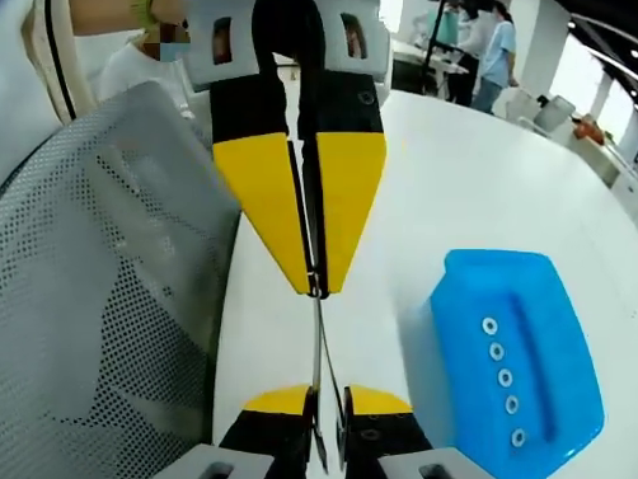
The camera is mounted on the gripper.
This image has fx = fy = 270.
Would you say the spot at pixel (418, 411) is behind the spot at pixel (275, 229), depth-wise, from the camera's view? yes
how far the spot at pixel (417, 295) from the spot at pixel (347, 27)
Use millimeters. approx. 193 millimetres
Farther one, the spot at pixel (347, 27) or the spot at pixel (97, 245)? the spot at pixel (97, 245)
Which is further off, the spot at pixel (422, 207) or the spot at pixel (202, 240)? the spot at pixel (422, 207)
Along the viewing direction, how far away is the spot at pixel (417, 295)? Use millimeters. approx. 206 millimetres
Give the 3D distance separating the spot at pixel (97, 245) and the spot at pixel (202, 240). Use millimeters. approx. 96 millimetres
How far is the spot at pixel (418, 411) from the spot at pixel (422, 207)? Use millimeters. approx. 209 millimetres
